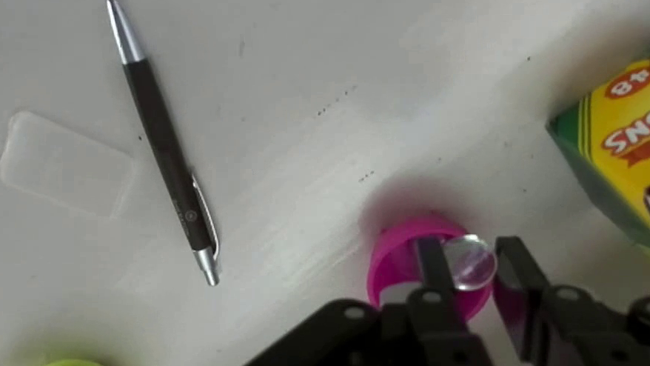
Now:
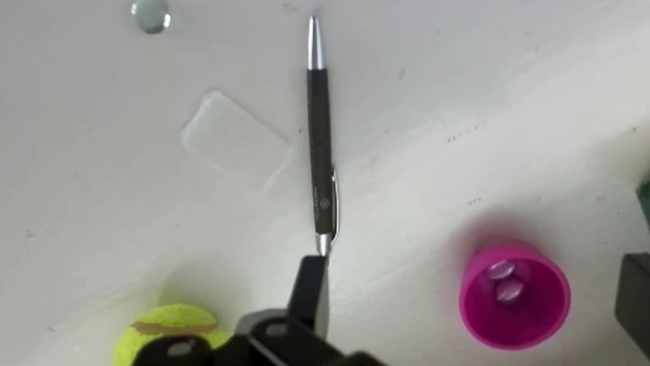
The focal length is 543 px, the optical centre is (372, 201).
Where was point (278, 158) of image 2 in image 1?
[124, 174]
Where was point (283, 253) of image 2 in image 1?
[163, 278]
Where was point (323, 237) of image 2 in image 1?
[202, 253]
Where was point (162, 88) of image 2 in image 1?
out of view
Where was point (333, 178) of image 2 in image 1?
[194, 184]
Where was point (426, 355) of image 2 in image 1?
hidden
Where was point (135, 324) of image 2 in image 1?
out of view
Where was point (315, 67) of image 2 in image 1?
[131, 59]
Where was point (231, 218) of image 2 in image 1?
[90, 254]
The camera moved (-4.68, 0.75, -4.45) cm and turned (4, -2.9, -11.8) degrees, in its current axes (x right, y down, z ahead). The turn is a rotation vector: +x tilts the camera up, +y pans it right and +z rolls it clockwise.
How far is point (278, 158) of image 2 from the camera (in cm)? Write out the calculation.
Match in image 1: (124, 174)
Lens distortion: small
With the camera's turn undone = (124, 174) rotated by (-4, 2.9, 11.8) degrees = (164, 166)
Parallax in x = 164 − 278 = -114 px
Pixels from centre = 164 − 372 = -208 px
Depth = (focal length × move right − pixels from centre × move ahead) / parallax = (543 × (-4.68) − (-208) × (-4.45)) / (-114) = (-2541.24 − 925.6) / (-114) = -3466.84 / (-114) = 30.4 cm
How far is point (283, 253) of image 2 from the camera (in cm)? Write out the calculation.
Match in image 1: (163, 278)
Lens distortion: small
With the camera's turn undone = (163, 278) rotated by (-4, 2.9, 11.8) degrees = (177, 274)
Parallax in x = 177 − 283 = -106 px
Pixels from centre = 177 − 372 = -195 px
Depth = (focal length × move right − pixels from centre × move ahead) / parallax = (543 × (-4.68) − (-195) × (-4.45)) / (-106) = (-2541.24 − 867.75) / (-106) = -3408.99 / (-106) = 32.2 cm
